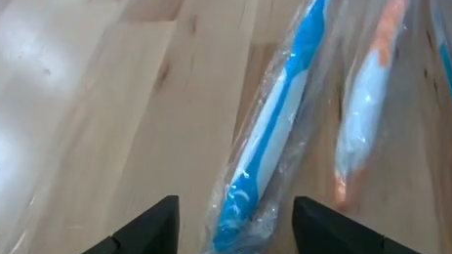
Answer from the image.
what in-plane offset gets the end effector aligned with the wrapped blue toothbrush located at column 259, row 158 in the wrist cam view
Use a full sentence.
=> In the plane perpendicular to the gripper's axis, the tool must move to align with the wrapped blue toothbrush located at column 259, row 158 by 0.4 inches to the right and 0.6 inches up.
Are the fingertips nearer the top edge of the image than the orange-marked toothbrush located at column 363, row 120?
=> No.
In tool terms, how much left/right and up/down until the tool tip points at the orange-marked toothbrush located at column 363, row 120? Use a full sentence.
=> The alignment correction needed for the orange-marked toothbrush located at column 363, row 120 in the end effector's frame is 1.8 inches to the right and 1.2 inches up.
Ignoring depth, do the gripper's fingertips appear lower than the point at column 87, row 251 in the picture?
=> No.
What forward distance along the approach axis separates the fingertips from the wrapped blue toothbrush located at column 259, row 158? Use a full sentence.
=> In the pointing direction, the distance still to close between the jaws and the wrapped blue toothbrush located at column 259, row 158 is 0.5 inches.
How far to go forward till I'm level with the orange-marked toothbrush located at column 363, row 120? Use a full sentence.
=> The fingertips would draw level with the orange-marked toothbrush located at column 363, row 120 after a forward move of 0.6 inches.
